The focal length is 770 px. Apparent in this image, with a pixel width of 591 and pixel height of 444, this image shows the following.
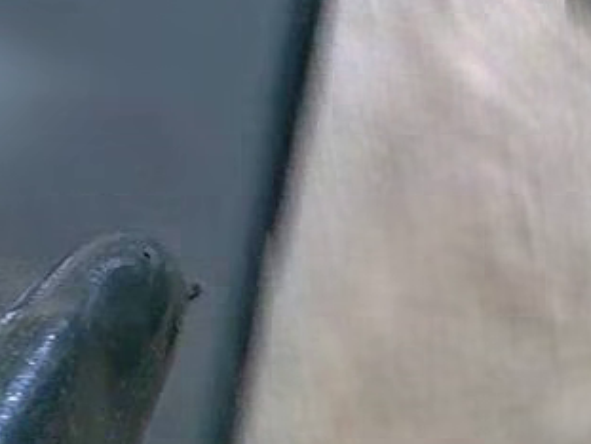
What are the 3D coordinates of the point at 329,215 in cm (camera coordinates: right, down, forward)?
(1.1, -0.2, 25.3)

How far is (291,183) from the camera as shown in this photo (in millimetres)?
256

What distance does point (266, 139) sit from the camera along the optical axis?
0.261m

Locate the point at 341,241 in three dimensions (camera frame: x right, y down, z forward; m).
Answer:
(0.015, 0.006, 0.254)

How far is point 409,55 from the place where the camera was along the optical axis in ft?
0.835

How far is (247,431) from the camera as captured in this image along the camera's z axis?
256 millimetres

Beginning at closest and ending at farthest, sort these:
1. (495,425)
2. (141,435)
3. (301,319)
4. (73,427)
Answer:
(73,427) < (141,435) < (301,319) < (495,425)

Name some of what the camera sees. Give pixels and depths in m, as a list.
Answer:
- towel (495, 338): 0.306 m

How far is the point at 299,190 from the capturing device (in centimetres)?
25.5

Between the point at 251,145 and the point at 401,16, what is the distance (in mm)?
67

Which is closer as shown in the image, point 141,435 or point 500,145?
point 141,435

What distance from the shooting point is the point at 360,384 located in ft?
0.848

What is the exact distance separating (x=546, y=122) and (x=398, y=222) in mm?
94

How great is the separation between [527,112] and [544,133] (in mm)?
17

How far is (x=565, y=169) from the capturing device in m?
0.325

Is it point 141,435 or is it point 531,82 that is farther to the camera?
point 531,82

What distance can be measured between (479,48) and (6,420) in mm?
240

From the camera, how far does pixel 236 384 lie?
0.258 metres
